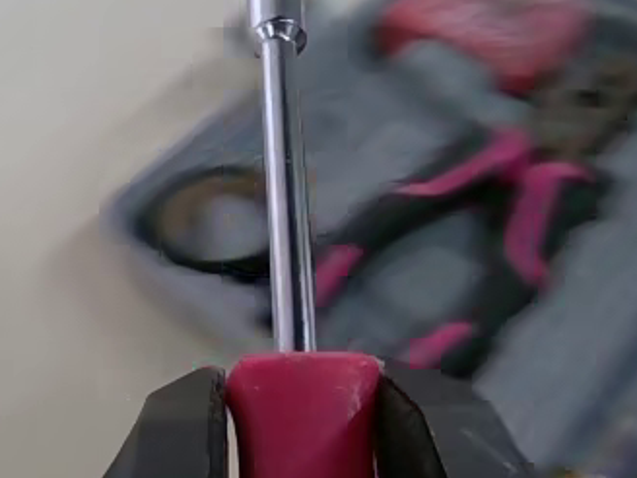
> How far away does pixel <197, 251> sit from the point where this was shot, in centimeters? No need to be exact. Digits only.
20
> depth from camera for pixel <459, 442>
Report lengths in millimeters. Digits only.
75
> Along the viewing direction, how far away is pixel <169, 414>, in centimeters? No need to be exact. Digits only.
8
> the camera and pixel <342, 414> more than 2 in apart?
yes
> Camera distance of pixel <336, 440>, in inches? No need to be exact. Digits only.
3
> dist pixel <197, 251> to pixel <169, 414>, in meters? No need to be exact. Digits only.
0.13
